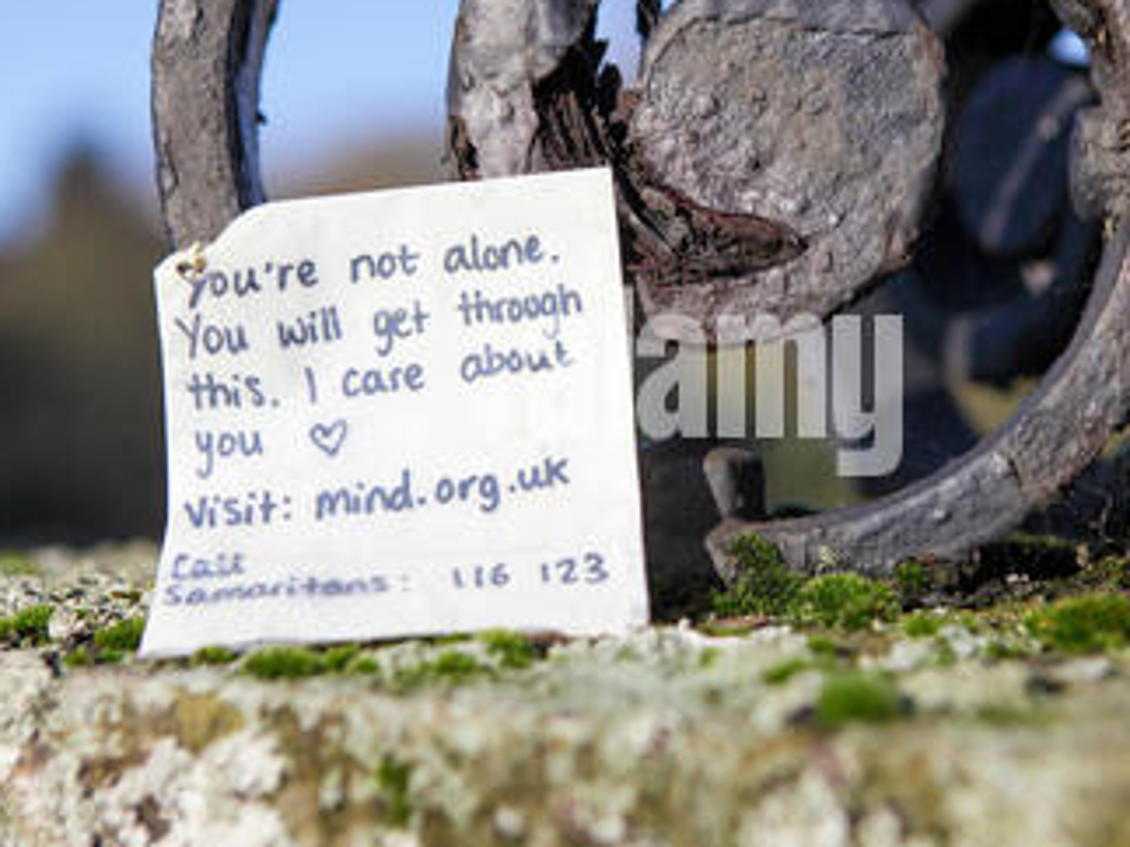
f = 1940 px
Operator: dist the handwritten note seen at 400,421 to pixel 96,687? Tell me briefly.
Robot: The estimated distance from pixel 96,687 to the handwritten note seen at 400,421 is 61 mm.
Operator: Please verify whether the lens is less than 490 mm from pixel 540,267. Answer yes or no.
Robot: Yes.
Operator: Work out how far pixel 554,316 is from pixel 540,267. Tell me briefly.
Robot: The vector from pixel 554,316 to pixel 540,267 has a length of 8 mm.
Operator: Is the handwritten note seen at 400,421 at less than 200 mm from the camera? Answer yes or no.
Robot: No.
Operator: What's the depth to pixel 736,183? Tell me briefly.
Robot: The camera is separated from pixel 736,183 by 318 mm.
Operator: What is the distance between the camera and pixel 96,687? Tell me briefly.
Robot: Pixel 96,687 lies at roughly 277 mm from the camera.
